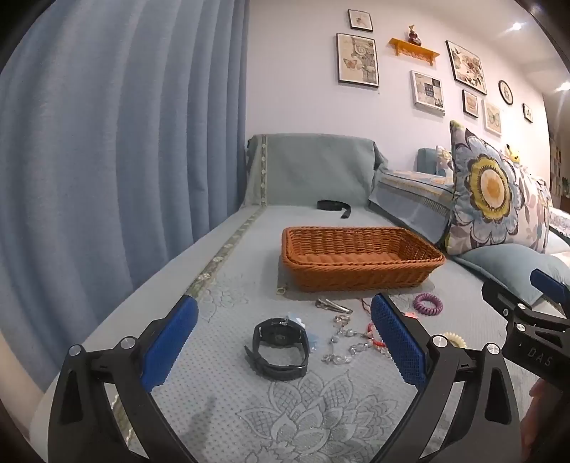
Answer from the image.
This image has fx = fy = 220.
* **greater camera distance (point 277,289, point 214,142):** point 214,142
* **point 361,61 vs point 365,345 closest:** point 365,345
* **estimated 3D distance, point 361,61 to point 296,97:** 586 millimetres
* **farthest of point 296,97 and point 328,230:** point 296,97
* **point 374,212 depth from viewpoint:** 1118 millimetres
